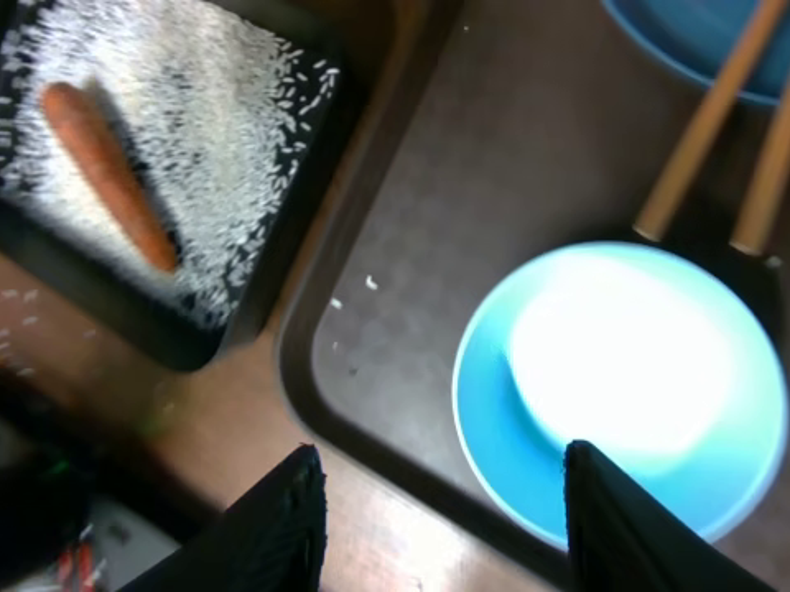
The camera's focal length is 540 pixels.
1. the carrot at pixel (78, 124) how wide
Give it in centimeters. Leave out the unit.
2.3
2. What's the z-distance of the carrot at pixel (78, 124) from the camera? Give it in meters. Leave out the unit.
0.297
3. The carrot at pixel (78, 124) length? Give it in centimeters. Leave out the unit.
12.6
